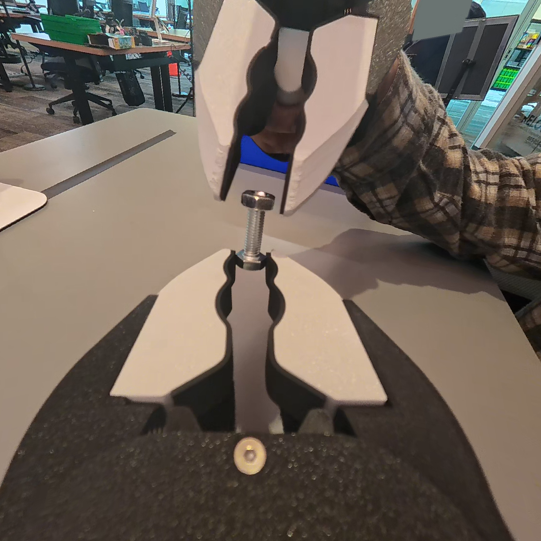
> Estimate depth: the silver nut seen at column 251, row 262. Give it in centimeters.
The depth is 12.0 cm.
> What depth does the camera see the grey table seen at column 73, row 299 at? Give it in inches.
I'd say 9.1 in.
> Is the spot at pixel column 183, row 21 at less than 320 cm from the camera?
nope
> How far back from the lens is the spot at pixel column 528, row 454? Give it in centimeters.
It's roughly 19.8 cm from the lens.
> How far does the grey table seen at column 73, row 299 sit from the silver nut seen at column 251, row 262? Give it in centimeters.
About 20.6 cm apart.
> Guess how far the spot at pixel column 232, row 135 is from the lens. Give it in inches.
4.2 in from the camera.
